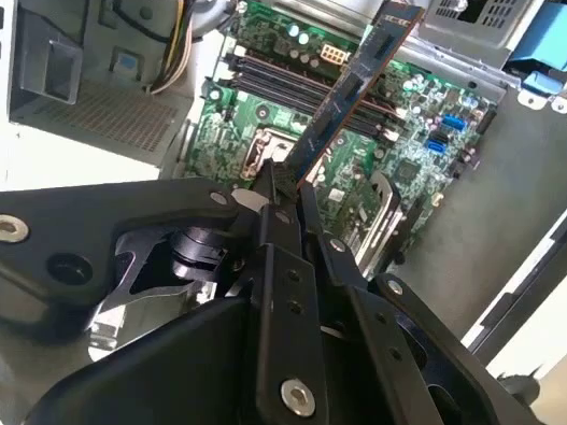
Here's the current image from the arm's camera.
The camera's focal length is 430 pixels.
camera range to the board @ (x=354, y=91) (inches): 5.8
the point at (x=326, y=209) observed depth (inches): 16.6
extra camera distance the point at (x=408, y=324) compared to the point at (x=230, y=366) (inches): 1.3
